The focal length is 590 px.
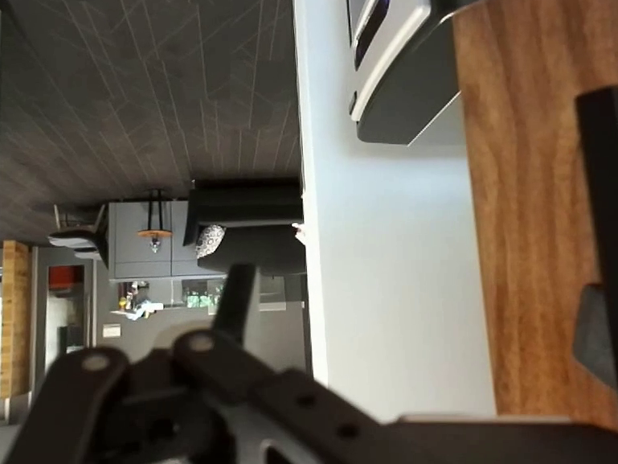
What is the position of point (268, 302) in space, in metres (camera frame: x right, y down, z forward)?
(-0.479, 0.821, 6.868)

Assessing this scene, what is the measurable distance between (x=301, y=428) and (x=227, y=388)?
0.018m

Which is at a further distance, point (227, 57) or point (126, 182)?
point (126, 182)

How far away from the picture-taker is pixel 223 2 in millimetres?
2654

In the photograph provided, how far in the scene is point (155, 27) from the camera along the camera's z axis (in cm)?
283.3

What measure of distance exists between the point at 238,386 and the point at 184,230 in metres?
5.890

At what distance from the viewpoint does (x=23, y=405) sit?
726.4cm

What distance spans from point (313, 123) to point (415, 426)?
905 mm

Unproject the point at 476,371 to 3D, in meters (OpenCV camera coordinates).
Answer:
(0.262, 0.218, 0.928)

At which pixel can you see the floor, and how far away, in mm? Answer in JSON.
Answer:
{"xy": [154, 30], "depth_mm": 2850}

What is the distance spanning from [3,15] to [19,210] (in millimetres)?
3782

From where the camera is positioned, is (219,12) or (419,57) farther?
(219,12)

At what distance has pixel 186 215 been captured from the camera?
5.866 m

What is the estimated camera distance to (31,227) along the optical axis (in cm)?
673.3

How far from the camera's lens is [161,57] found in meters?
3.126

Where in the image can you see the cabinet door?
(527, 190)

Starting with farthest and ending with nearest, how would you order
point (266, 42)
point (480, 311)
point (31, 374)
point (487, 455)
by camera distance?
point (31, 374) > point (266, 42) > point (480, 311) > point (487, 455)

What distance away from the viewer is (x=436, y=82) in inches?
25.31

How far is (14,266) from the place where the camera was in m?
7.356
